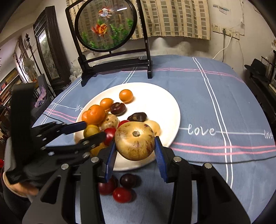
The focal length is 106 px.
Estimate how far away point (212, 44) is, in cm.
66.0
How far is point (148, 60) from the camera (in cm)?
39.3
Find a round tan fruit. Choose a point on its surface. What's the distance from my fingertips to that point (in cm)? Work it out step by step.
Where the fingertips would meet: pixel (137, 141), depth: about 12.9 cm
Round tan fruit: pixel (135, 138), depth: about 10.8 cm
Forward = object depth - fingertip depth = 10.8 - 12.9 = -2.1 cm
Right of the fingertips: about -0.2 cm
Down from the fingertips: about -1.0 cm
Total distance = sqrt(forward^2 + right^2 + down^2) = sqrt((-2.1)^2 + (-0.2)^2 + (-1.0)^2) = 2.3 cm
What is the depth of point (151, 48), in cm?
92.5
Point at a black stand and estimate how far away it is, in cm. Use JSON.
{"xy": [118, 66], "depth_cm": 46.4}
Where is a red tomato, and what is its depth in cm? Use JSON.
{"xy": [122, 195], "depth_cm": 12.4}
